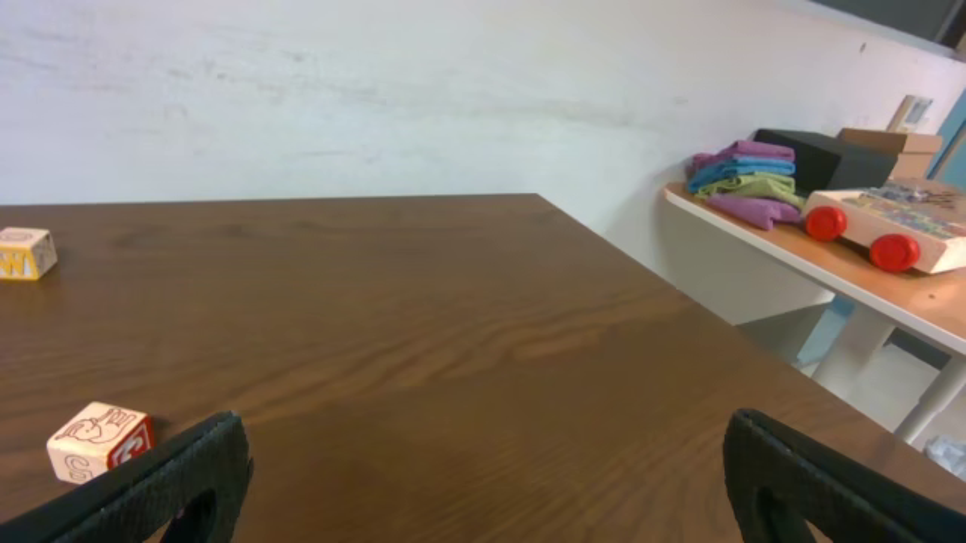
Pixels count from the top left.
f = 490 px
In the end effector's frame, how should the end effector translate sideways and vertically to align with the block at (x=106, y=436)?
Move 188mm left and 107mm down.
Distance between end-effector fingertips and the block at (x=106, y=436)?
Distance is 244mm.
